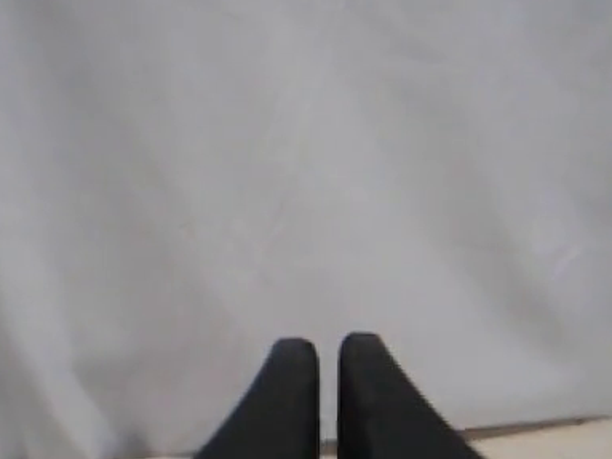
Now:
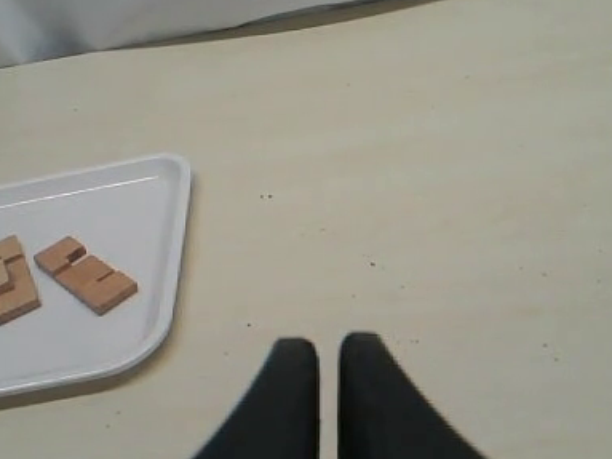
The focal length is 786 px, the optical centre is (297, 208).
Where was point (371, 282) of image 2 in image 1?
out of view
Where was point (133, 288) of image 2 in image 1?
out of view
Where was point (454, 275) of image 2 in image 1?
out of view
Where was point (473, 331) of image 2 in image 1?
out of view
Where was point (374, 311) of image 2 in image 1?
out of view
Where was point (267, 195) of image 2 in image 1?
out of view
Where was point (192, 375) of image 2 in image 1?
out of view
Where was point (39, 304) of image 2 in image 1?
out of view
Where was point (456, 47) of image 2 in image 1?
out of view
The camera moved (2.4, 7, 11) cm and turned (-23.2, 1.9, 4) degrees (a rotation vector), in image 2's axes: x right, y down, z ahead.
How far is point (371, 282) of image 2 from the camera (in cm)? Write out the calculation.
Same point in image 1: out of view, so can't triangulate
Depth by eye ≈ 39.8 cm
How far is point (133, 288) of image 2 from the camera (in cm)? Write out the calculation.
Same point in image 1: out of view, so can't triangulate
Depth by eye ≈ 42.6 cm
